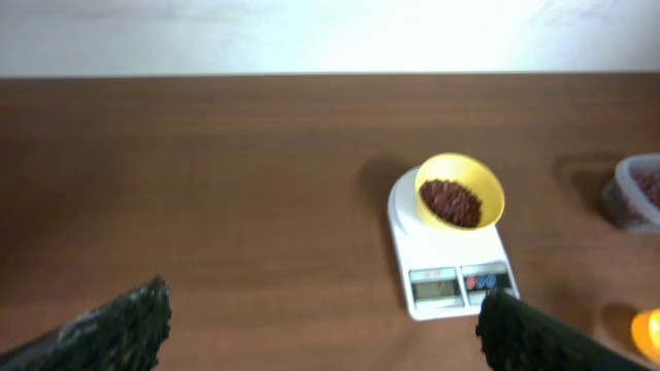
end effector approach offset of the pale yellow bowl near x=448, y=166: 15.1 inches
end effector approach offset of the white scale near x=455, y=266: 11.5 inches
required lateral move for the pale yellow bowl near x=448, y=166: Right
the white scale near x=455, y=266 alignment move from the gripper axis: Right 6.7 inches; down 9.0 inches
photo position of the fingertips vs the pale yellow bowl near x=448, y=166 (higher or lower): Lower
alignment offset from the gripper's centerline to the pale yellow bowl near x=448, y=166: Right 6.8 inches; down 4.7 inches
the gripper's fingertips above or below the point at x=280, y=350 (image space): Above
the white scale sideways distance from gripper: Right 6.7 inches
